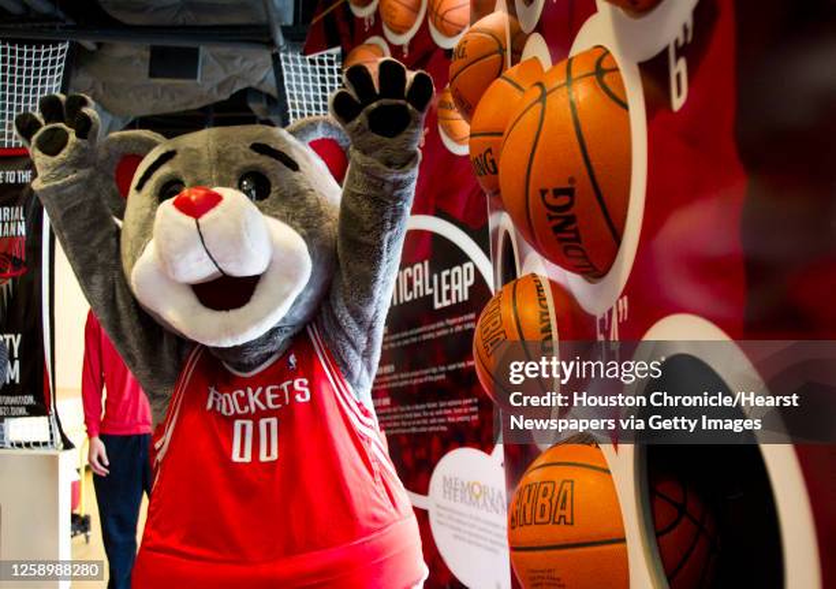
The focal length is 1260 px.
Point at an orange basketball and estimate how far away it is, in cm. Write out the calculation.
Pixel: (571, 164)
Edges: (566, 268), (577, 55)
Size in the image = √((577 - 566)² + (268 - 55)²) = 213 px
Real size ≈ 23.5 cm
Distance = focal length · real size / size in the image = 1260 · 23.5 / 213 = 139.0 cm
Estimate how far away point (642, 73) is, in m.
1.342
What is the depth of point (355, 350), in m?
1.950
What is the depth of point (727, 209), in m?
1.213
